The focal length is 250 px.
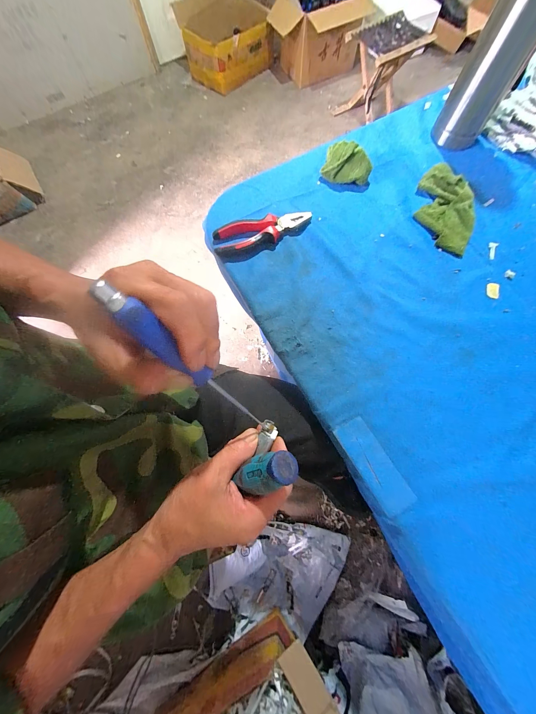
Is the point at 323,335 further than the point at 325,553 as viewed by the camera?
No

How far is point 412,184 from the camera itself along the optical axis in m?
0.431

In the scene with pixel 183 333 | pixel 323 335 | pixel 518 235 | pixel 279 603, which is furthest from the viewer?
pixel 279 603

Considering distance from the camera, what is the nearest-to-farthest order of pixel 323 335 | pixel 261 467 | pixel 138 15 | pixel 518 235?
pixel 261 467
pixel 323 335
pixel 518 235
pixel 138 15

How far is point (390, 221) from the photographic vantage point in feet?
1.346

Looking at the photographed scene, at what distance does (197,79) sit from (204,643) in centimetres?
267.6

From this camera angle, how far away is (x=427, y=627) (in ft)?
2.050

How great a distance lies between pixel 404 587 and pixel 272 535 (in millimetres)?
404

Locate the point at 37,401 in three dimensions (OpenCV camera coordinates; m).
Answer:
(-0.172, 0.033, 0.188)

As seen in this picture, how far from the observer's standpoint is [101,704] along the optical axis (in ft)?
2.184

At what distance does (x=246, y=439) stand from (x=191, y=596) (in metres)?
0.897

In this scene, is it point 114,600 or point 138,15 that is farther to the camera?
point 138,15

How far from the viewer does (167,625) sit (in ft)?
2.509

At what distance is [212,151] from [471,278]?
1556 millimetres

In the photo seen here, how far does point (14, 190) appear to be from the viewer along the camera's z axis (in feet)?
3.785

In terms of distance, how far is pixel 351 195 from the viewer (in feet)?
1.424

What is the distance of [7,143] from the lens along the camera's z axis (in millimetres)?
1404

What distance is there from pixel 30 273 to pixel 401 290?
0.444 meters

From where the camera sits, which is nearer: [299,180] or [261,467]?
[261,467]

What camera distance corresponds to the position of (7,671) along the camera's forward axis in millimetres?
190

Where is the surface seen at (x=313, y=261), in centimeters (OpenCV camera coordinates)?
(7.3, -15.2, 39.3)

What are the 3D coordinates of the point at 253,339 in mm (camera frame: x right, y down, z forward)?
(-57, -75, 1036)

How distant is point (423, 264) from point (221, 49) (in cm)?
190.5
